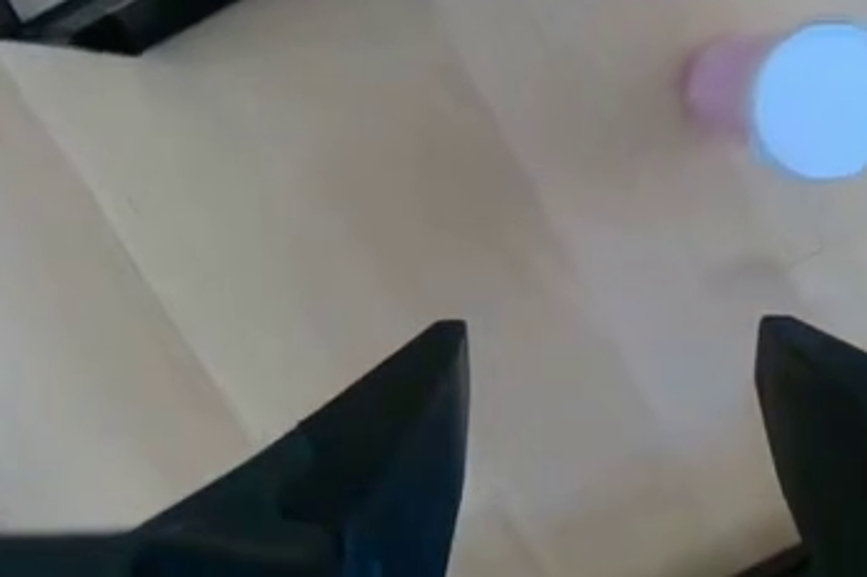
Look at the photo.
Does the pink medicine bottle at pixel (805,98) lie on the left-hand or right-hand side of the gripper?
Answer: Right
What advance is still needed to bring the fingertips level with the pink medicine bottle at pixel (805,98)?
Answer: 3.8 cm
